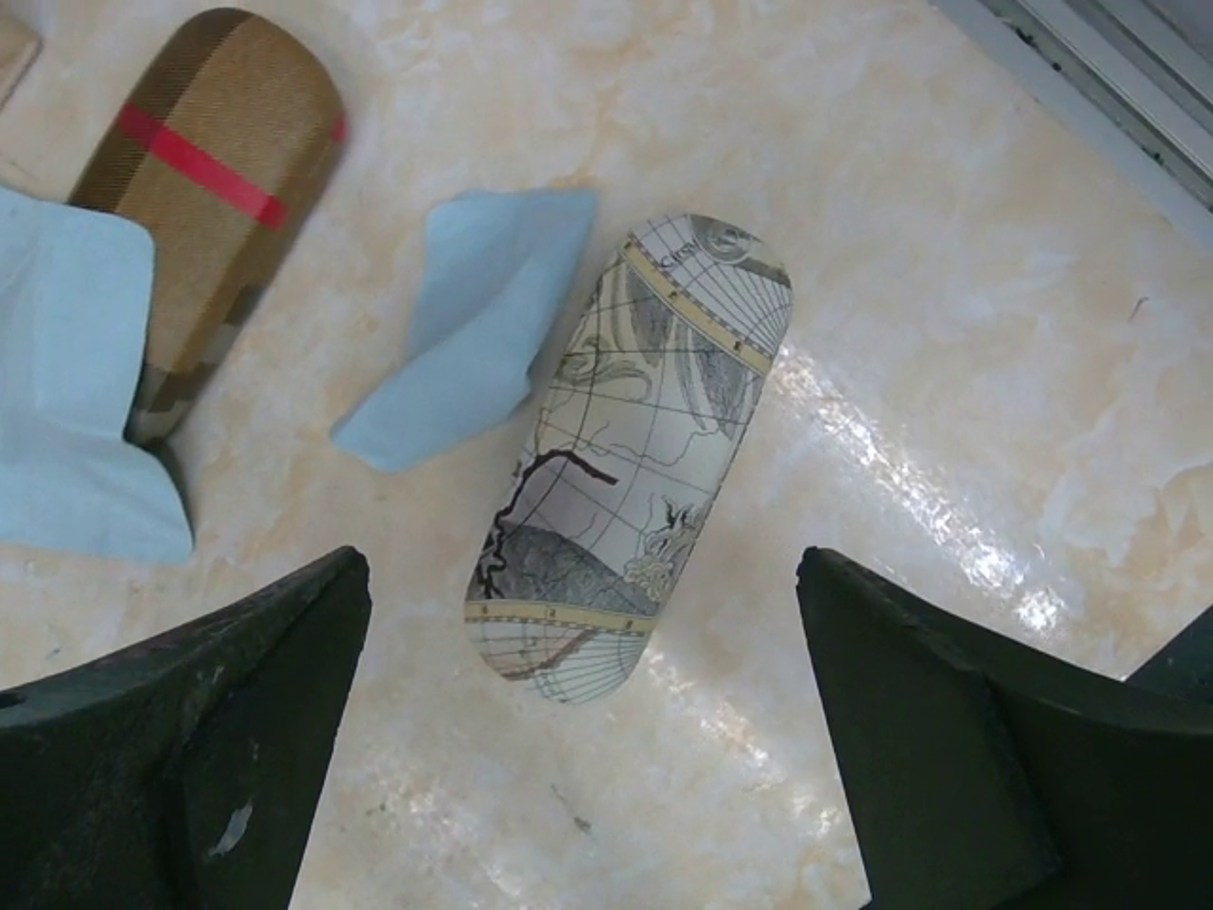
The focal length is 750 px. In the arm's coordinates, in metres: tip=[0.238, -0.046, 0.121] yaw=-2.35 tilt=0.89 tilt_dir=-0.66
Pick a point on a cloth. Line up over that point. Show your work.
Cloth: pixel (503, 251)
Where the gripper would land: (627, 532)
Gap right in the image ≈ -0.045 m
Gap up in the image ≈ 0.091 m
Image right, in the arm's axes = (cos(yaw), sin(yaw)) = (cos(-2.35), sin(-2.35)) = (-0.703, -0.711)
Image up, in the arm's axes = (-sin(yaw), cos(yaw)) = (0.711, -0.703)
Move = gap right · image right + gap up · image up = -0.045 · (-0.703, -0.711) + 0.091 · (0.711, -0.703) = (0.096, -0.032) m
New position = tip + move = (0.238, -0.046) + (0.096, -0.032) = (0.334, -0.078) m
Length of the move = √(0.096² + (-0.032)²) = 0.101 m
Lined up before moving (within 0.02 m)? 0.101 ≥ 0.02, so no
